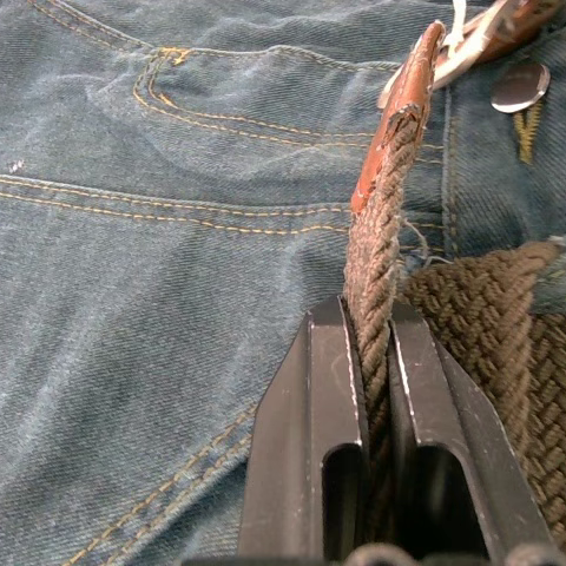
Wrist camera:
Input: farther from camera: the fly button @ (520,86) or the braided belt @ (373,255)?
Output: the fly button
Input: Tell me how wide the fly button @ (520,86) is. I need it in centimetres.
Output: 1.8 cm
